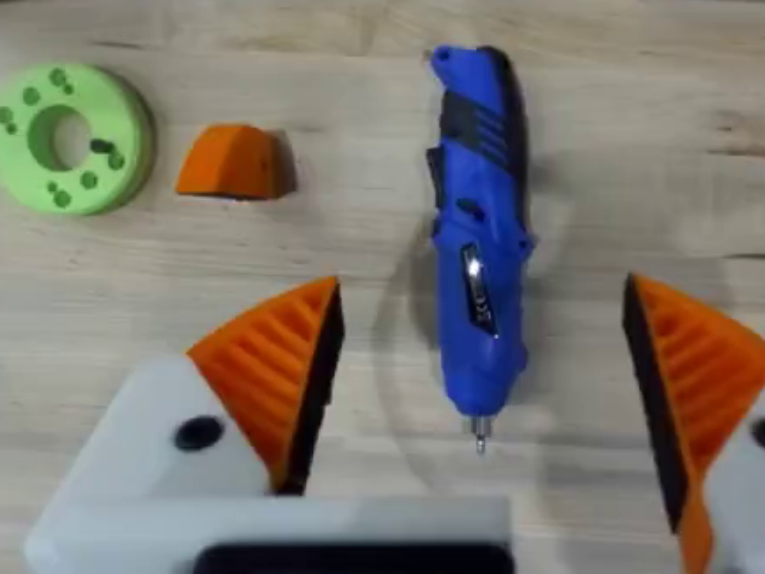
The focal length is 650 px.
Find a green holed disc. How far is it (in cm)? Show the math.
Location: (55, 91)
Edge pixels: (69, 64), (69, 213)
Span in pixels = 213 - 64 = 149 px
Physical span: about 8.4 cm
Depth = focal length * physical span / span in pixels = 650 * 8.4 / 149 = 36.6 cm
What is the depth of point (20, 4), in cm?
38.5
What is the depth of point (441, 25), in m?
0.380
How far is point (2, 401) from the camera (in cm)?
39.9
